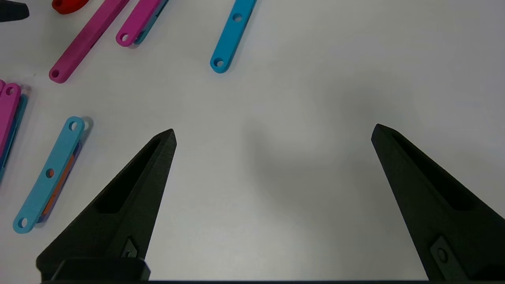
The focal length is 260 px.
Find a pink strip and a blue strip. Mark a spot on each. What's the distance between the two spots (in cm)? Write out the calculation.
Pink strip: pixel (143, 12), depth ≈ 26.1 cm
Blue strip: pixel (221, 55), depth ≈ 24.5 cm
Difference across the image ≈ 9.7 cm
Depth difference = 26.1 − 24.5 = 1.6 cm
Total distance = √(difference across the image² + depth difference²) = √(9.7² + 1.6²) = 9.8 cm
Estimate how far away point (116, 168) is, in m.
0.25
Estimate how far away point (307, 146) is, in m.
0.23
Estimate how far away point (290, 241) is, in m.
0.21
